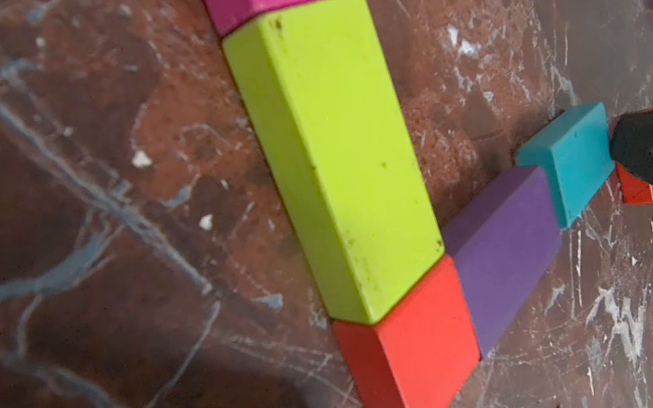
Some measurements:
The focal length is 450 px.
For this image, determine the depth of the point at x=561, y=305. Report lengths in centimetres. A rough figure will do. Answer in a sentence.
I'd say 18 centimetres.

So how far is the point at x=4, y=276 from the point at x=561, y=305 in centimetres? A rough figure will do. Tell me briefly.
Estimated: 19 centimetres.

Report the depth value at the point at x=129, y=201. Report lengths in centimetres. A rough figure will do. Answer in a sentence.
It's roughly 8 centimetres from the lens.

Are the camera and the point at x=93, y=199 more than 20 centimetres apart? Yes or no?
No

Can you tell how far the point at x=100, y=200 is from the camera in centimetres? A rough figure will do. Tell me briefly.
Roughly 7 centimetres.

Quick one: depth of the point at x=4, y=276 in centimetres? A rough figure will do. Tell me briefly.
Somewhere near 7 centimetres.

